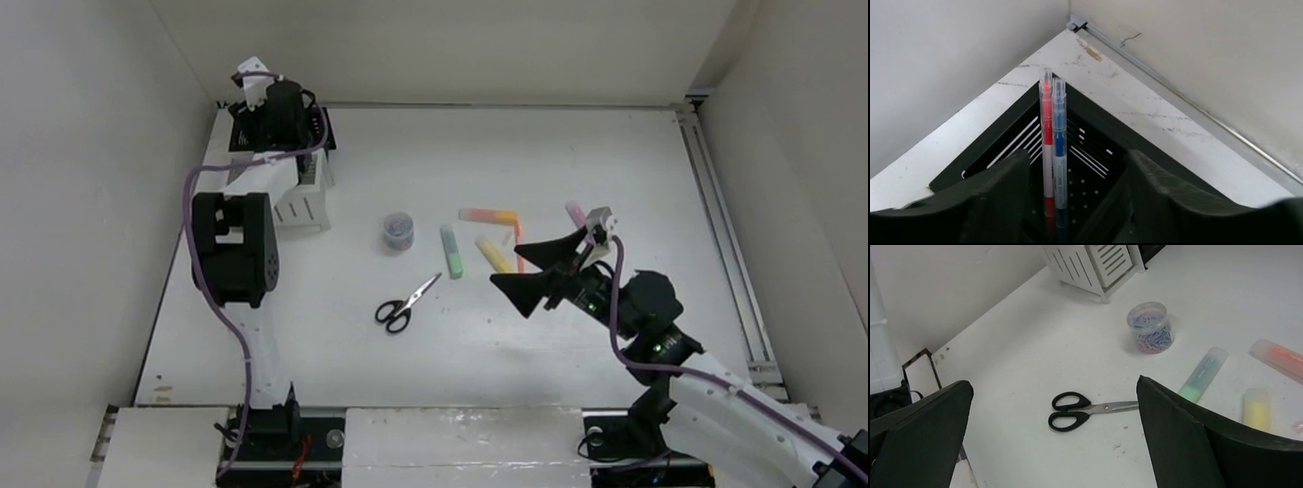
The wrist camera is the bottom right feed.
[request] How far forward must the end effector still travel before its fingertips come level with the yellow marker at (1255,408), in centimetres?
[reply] 7.0 centimetres more.
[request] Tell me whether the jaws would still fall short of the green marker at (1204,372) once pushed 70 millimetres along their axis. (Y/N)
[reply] Y.
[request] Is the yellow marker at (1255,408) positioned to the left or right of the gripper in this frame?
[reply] For the yellow marker at (1255,408), it's right.
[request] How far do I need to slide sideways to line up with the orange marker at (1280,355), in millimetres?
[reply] For the orange marker at (1280,355): 257 millimetres right.
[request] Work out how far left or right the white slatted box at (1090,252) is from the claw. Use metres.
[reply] I'd say 0.052 metres right.
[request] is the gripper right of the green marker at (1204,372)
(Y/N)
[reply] N.
